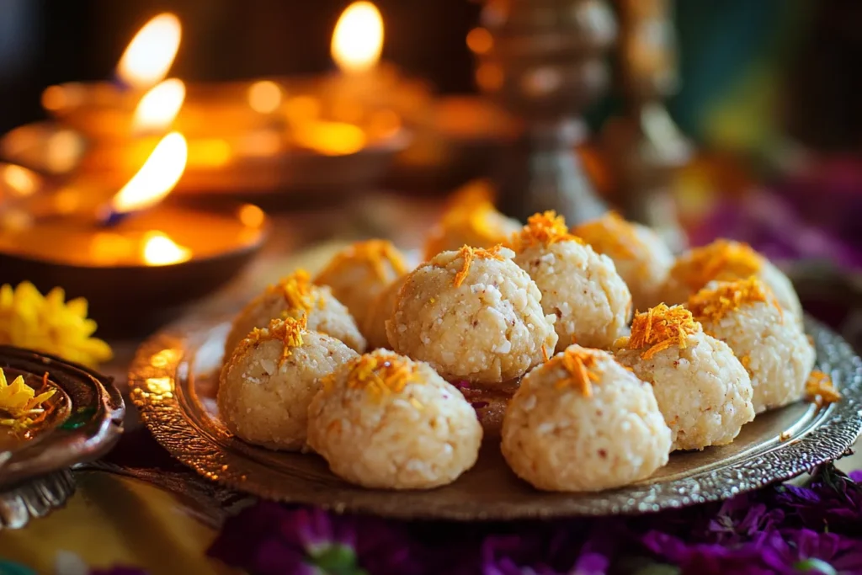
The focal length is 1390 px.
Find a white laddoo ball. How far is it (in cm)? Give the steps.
Location: (393, 425)
Endpoints: (311, 406), (479, 444)
Apparent size = √((479 - 311)² + (444 - 406)²) = 172 px
Actual size ≈ 4.1 cm
Depth = focal length × actual size / apparent size = 1390 × 4.1 / 172 = 33.1 cm
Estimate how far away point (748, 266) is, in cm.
40.4
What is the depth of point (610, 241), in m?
0.412
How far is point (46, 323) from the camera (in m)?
0.402
